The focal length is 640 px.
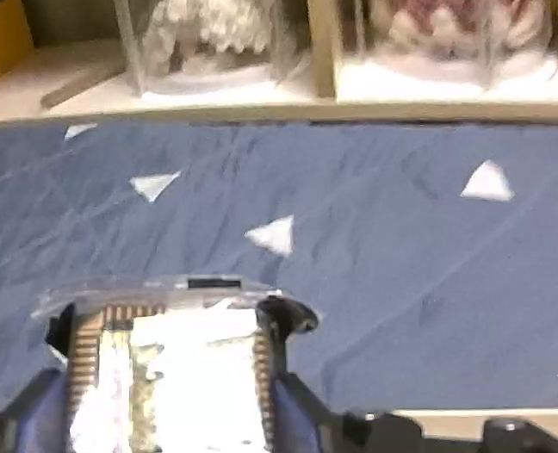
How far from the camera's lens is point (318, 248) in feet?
1.361

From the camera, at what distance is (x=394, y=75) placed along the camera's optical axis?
58.0 cm

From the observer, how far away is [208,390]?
0.398 ft

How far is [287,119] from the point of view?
0.561m

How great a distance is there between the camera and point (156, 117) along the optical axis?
58.1 centimetres

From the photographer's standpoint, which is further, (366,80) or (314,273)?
(366,80)

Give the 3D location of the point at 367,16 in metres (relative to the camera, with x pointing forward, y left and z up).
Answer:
(0.600, -0.090, 0.202)

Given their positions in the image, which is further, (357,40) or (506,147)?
(357,40)

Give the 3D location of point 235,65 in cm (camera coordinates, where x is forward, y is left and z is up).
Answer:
(58.5, 3.8, 15.0)

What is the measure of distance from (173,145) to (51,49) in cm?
40.3

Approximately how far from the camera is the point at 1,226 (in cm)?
45.6

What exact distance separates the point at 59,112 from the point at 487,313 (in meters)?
0.450

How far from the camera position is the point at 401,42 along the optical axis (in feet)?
1.868

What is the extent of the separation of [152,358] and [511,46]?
504mm

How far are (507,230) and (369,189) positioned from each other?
0.343 ft

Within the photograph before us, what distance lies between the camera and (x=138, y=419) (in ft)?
0.381

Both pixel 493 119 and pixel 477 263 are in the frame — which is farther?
pixel 493 119

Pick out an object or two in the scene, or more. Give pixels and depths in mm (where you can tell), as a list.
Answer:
- shelf (259,102): 561 mm
- clear-wrapped snack (173,395)
